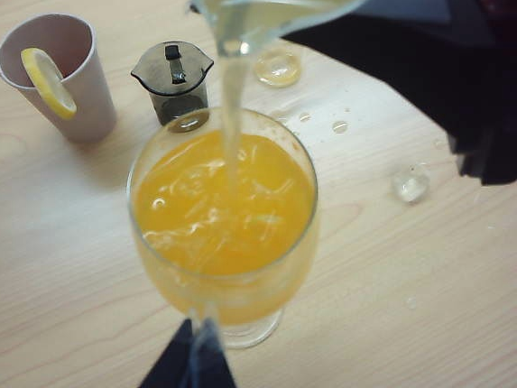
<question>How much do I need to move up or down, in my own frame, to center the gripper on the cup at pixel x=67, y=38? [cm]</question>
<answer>1.1 centimetres up.</answer>
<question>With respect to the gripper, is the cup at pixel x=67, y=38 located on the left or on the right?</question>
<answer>Left.</answer>
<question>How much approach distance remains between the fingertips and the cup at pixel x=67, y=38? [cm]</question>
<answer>28.7 centimetres.</answer>
